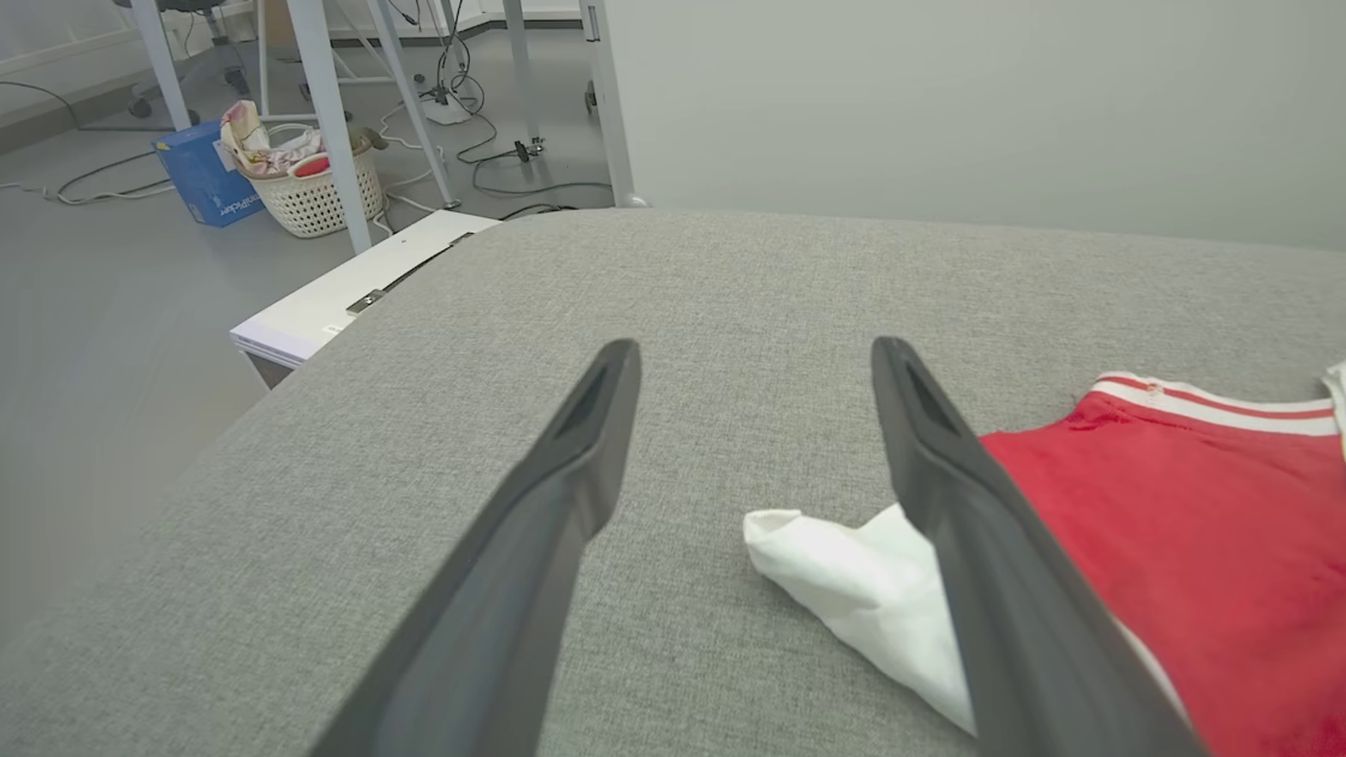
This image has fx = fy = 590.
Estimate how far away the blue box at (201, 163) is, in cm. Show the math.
Actual size ≈ 21.3 cm
Opposite edges: (184, 129), (231, 224)
Size in pixels = √((231 - 184)² + (224 - 129)²) = 106 px
Depth = focal length × actual size / size in pixels = 590 × 21.3 / 106 = 118.6 cm
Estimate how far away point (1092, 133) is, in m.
0.537
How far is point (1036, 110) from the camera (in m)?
0.539
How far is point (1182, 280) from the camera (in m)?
0.316
